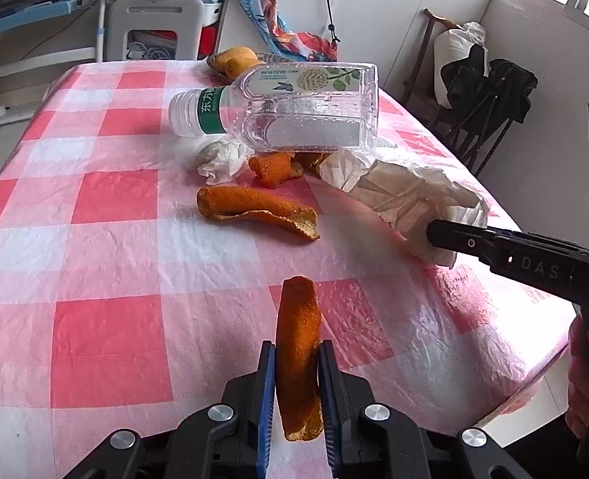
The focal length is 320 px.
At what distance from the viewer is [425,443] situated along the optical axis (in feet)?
0.210

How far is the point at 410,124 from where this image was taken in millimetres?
421

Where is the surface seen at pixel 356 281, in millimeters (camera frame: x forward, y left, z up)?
(186, -37, -25)

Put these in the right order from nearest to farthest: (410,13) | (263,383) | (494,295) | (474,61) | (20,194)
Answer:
(263,383), (20,194), (494,295), (474,61), (410,13)

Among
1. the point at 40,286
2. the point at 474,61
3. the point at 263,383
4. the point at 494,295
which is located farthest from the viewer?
the point at 474,61

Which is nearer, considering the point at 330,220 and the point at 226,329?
the point at 226,329

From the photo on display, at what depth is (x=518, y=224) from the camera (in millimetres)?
1142

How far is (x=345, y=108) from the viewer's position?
189 millimetres

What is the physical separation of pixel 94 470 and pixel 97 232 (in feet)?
0.466

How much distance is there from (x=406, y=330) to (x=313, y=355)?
0.268 ft

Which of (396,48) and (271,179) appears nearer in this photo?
(271,179)

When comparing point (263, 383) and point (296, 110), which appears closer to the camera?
point (263, 383)

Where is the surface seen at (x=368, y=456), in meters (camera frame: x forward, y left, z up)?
(0.062, -0.018, -0.051)

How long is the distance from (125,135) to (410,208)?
0.746ft

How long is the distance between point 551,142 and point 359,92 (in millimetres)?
1293

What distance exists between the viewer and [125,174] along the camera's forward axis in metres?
0.198

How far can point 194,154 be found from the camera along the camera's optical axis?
23.4cm

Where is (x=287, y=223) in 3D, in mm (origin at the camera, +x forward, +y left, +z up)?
(191, 4, 10)

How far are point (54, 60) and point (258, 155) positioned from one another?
1.222 meters

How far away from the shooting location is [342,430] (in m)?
0.070

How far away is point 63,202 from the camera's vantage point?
165 mm

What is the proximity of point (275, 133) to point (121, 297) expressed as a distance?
14.7cm

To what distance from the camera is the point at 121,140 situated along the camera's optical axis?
0.737 ft
